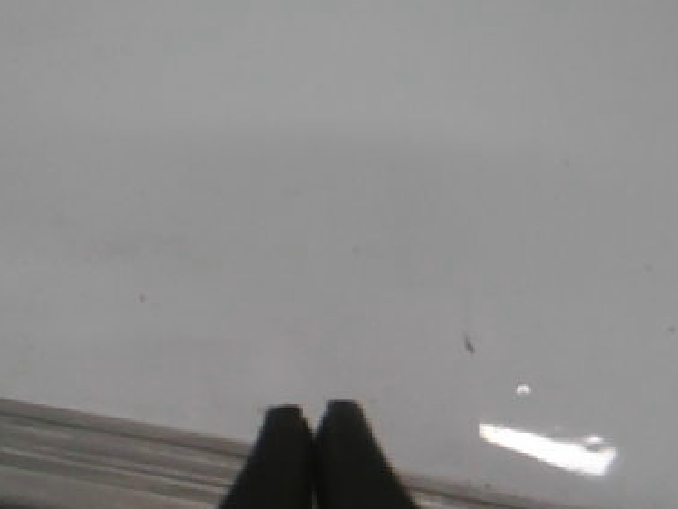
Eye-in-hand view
sensor-to-point (44, 229) distance = 175 millimetres.
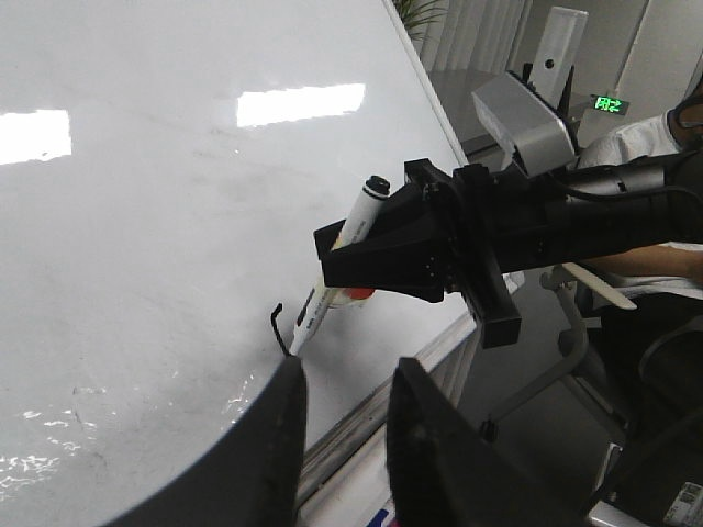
sensor-to-point (348, 333) distance = 410 millimetres.
